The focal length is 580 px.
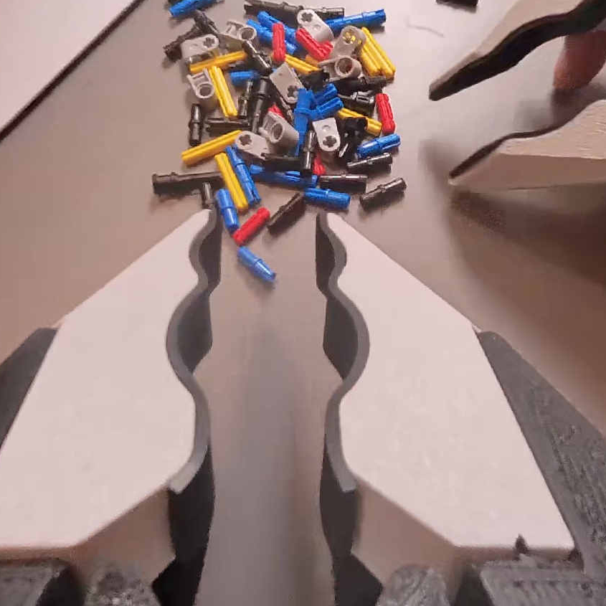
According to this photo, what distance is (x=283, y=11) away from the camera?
22.0 cm

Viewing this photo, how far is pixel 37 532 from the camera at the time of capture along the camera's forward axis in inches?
2.54

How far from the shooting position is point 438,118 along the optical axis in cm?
20.9

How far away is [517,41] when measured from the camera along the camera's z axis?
0.168 metres

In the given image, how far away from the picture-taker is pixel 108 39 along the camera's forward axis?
0.226 meters

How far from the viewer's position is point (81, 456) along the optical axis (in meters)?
0.073

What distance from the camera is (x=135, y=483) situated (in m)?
0.070
